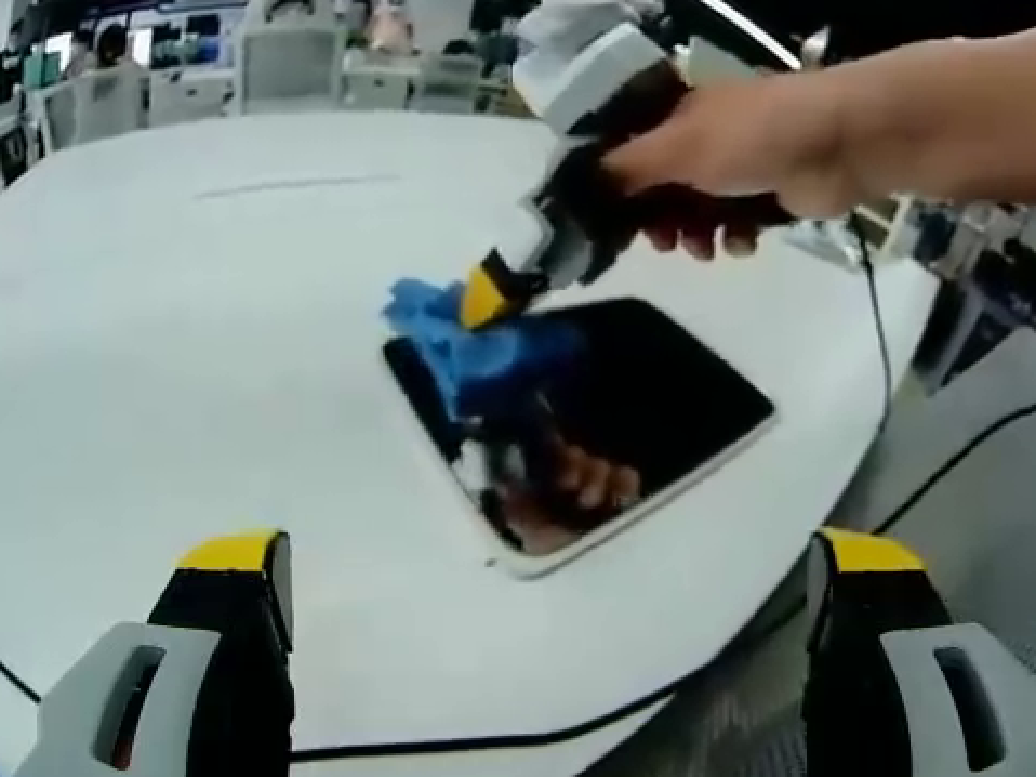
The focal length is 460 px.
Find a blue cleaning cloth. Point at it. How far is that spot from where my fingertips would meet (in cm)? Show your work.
Where the fingertips would meet: pixel (526, 511), depth ≈ 12.4 cm
Blue cleaning cloth: pixel (485, 369), depth ≈ 25.0 cm
Ahead = object depth − fingertip depth = 25.0 − 12.4 = 12.6 cm
Right of the fingertips ≈ -2.5 cm
Down from the fingertips ≈ -3.1 cm
Distance = √(ahead² + right² + down²) = √(12.6² + (-2.5)² + (-3.1)²) = 13.2 cm
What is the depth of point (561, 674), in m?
0.14
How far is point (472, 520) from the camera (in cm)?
18.6
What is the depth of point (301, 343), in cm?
25.5
